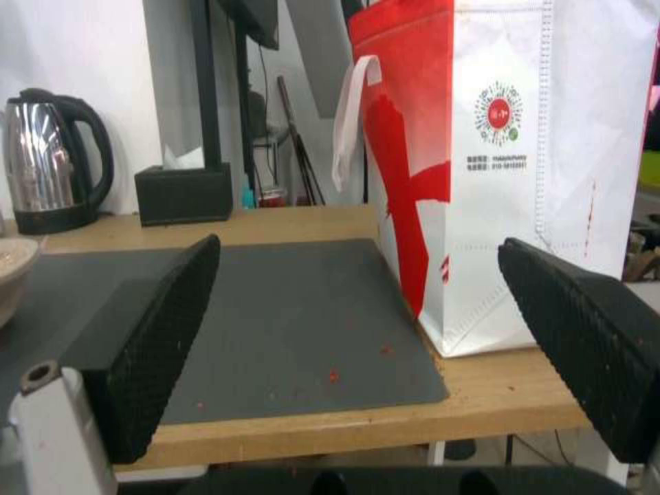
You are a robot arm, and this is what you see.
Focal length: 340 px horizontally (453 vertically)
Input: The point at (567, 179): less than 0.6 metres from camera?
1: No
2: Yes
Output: 2
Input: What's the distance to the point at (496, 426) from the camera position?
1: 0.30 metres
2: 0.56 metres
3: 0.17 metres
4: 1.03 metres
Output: 1
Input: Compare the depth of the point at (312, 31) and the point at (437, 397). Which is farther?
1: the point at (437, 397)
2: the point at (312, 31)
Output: 2
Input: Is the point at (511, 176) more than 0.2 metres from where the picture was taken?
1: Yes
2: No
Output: 1
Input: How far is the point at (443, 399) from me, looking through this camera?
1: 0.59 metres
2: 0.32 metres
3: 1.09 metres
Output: 2
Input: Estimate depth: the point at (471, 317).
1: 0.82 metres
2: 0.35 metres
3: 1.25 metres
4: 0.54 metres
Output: 2
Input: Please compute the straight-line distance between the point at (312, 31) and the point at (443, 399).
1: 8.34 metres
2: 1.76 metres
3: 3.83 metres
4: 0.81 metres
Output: 2
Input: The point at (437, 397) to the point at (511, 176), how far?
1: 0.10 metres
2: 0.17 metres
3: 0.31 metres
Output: 2
